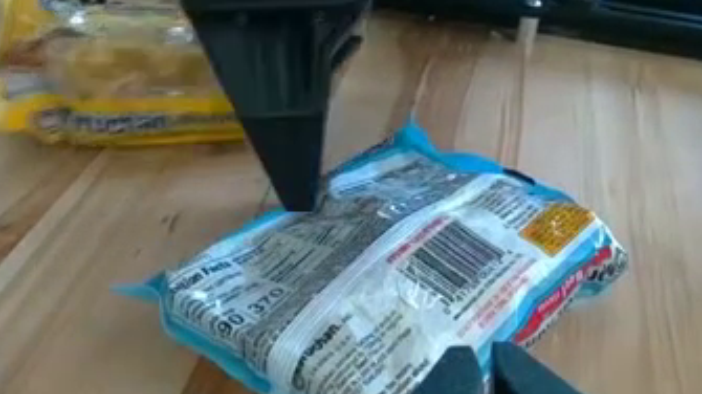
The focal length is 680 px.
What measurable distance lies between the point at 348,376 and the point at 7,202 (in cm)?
18.4

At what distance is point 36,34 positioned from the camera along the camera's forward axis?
34.3 centimetres

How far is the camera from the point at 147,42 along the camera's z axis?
0.329 m

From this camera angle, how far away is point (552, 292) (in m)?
0.208

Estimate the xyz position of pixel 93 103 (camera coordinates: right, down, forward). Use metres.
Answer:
(-0.109, -0.039, 0.309)

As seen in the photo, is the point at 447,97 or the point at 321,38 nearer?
the point at 321,38

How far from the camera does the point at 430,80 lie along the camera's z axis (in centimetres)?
38.6

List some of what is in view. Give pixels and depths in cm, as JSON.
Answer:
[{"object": "silvery packet", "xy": [378, 286], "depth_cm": 20.5}]

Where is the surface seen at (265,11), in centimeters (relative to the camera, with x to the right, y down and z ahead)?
(-2.5, -5.7, 21.9)

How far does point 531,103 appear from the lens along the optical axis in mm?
370

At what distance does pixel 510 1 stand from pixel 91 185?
267mm

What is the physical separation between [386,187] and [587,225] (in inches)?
2.91

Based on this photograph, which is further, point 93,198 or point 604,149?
point 604,149

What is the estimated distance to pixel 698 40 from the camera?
416 mm

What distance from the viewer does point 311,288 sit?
211 mm

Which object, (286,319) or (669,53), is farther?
(669,53)

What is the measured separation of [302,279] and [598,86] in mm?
251

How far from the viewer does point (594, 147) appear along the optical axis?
34.0 centimetres
